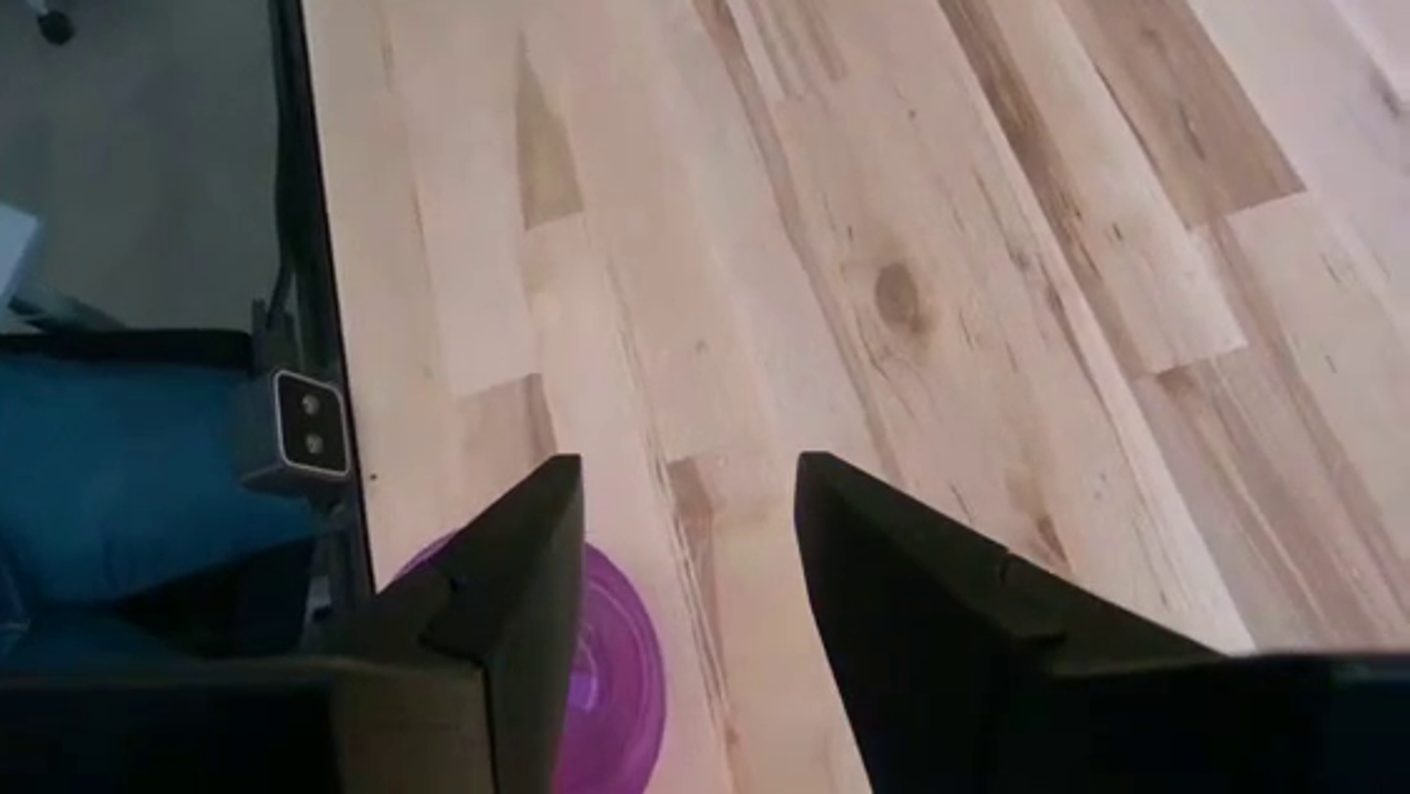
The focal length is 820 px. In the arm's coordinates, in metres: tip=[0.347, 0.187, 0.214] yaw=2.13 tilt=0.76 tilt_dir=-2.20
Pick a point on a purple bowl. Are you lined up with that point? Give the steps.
Purple bowl: at (607, 642)
Spot straight below the gripper: (850, 578)
Error right in the picture ≈ -0.096 m
Error up in the picture ≈ -0.024 m
Picture right, in the arm's axes = (cos(yaw), sin(yaw)) = (cos(2.13), sin(2.13)) = (-0.531, 0.848)
Picture up, in the arm's axes = (-sin(yaw), cos(yaw)) = (-0.848, -0.531)
Move = error right × picture right + error up × picture up = -0.096 × (-0.531, 0.848) + (-0.024) × (-0.848, -0.531) = (0.071, -0.069) m
Target = tip + move = (0.347, 0.187) + (0.071, -0.069) = (0.418, 0.118) m
Length of the move = √(0.071² + (-0.069)²) = 0.099 m
Lined up (within 0.02 m)? 0.099 ≥ 0.02, so no
